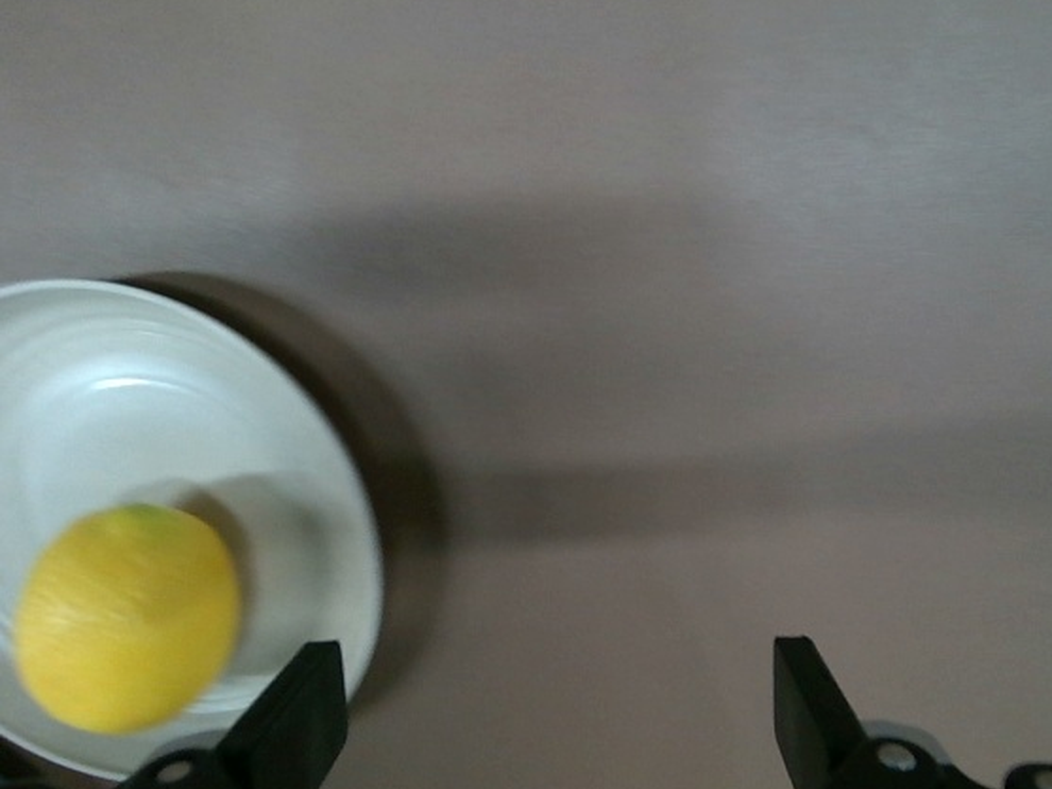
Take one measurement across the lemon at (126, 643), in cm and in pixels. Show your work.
Real size ≈ 7.3 cm
Endpoints: (126, 506), (126, 731)
Size in pixels = 731 - 506 = 225 px
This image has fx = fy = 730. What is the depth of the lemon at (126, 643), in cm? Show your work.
Distance = focal length × real size / size in pixels = 730 × 7.3 / 225 = 23.7 cm
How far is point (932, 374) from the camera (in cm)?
24.8
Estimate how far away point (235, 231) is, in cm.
26.0
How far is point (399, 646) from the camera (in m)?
0.29
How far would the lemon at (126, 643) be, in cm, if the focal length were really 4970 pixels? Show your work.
Distance = focal length × real size / size in pixels = 4970 × 7.3 / 225 = 161.2 cm
